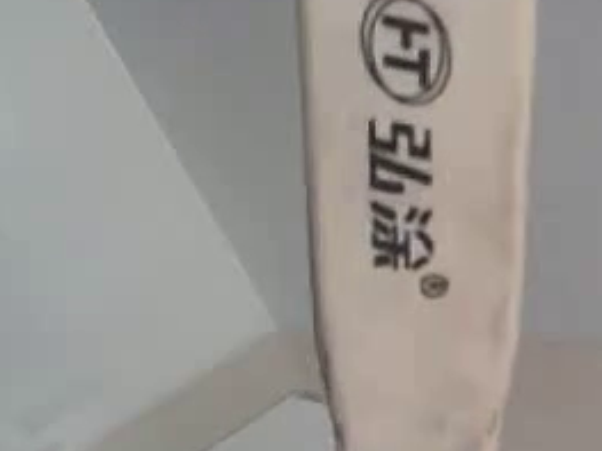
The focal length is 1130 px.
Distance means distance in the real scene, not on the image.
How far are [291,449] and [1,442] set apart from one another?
843 millimetres

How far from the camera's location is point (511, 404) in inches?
43.22

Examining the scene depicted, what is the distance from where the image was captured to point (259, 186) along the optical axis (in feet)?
5.906

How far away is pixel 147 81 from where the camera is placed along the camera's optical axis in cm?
202.0

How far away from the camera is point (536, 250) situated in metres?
1.117

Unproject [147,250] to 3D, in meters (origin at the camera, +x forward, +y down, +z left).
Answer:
(2.133, 0.048, 0.276)

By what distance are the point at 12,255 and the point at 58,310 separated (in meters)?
0.122

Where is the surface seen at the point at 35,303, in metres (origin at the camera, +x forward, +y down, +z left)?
(2.061, 0.138, 0.456)

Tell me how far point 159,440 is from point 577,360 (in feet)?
2.944

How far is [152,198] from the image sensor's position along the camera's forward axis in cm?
213.6

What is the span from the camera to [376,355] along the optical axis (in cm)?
10.8

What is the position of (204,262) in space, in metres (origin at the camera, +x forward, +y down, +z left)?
(2.169, 0.070, 0.178)

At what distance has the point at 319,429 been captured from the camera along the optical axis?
4.559 ft

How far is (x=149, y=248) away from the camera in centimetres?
213.5

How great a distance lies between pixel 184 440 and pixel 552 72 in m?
0.988

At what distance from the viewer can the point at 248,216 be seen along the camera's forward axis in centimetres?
194.2
